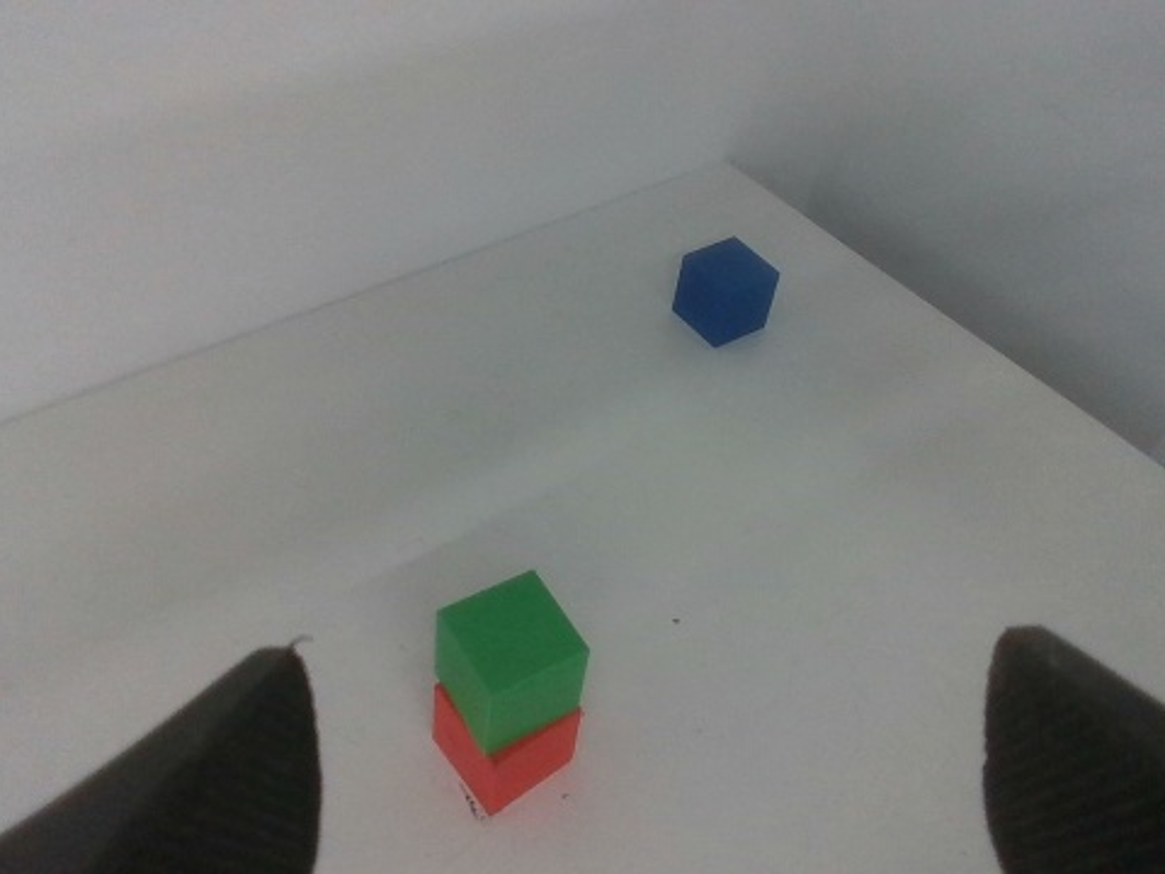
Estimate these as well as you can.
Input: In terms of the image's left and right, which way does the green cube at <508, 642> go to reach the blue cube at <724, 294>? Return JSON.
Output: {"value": "right"}
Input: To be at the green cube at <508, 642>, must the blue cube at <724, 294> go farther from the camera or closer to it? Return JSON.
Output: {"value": "closer"}
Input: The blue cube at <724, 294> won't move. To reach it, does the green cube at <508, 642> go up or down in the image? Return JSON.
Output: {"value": "up"}
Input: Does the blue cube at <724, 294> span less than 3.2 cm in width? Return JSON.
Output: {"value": false}
